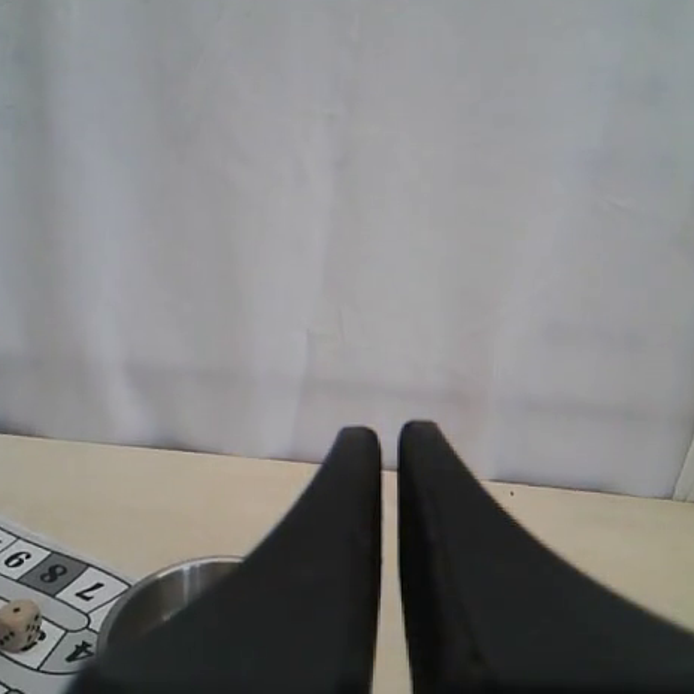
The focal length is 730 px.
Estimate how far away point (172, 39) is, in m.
0.782
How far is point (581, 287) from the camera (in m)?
0.838
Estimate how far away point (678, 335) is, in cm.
84.7
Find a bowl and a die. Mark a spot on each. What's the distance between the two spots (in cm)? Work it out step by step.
Bowl: pixel (170, 588), depth ~ 66.8 cm
Die: pixel (18, 620), depth ~ 62.3 cm
Difference in the image plane ~ 11.6 cm
Depth difference = 66.8 - 62.3 = 4.5 cm
Distance = sqrt(difference in the image plane**2 + depth difference**2) = sqrt(11.6**2 + 4.5**2) = 12.4 cm
